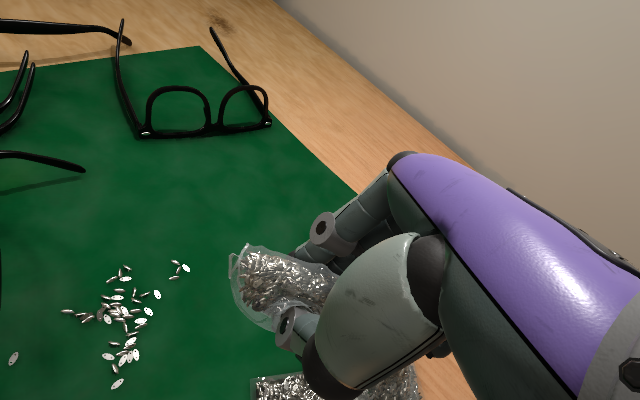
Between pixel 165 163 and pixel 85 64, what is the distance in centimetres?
14.8

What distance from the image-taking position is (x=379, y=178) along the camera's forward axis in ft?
0.441

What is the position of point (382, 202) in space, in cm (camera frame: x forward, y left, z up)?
(13.3, -2.4, -0.1)

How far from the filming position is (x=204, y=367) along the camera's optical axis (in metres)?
0.225

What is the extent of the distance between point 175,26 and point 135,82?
14.1cm

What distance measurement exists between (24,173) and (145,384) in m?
0.183

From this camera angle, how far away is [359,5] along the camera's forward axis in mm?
548

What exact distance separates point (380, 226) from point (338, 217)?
0.070ft

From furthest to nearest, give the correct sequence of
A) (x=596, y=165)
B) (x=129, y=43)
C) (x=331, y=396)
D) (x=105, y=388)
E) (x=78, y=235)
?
(x=596, y=165) → (x=129, y=43) → (x=78, y=235) → (x=105, y=388) → (x=331, y=396)

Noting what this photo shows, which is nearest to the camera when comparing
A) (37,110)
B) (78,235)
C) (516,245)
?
(516,245)

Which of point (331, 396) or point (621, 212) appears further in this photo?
point (621, 212)

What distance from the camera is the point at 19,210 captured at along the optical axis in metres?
0.240

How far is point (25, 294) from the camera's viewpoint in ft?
0.697

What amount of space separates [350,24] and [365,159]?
0.278m

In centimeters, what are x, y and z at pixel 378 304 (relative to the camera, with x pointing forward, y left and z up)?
(8.2, -1.4, -2.5)

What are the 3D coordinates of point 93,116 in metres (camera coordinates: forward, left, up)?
(0.313, 0.208, 0.077)

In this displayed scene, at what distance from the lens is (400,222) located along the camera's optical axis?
0.352 ft

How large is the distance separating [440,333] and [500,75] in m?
0.491

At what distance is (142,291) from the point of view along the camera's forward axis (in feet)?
0.784

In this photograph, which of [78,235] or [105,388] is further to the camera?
[78,235]

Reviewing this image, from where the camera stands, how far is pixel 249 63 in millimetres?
466

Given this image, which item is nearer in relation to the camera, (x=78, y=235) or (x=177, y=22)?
(x=78, y=235)

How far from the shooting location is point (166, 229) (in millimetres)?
274
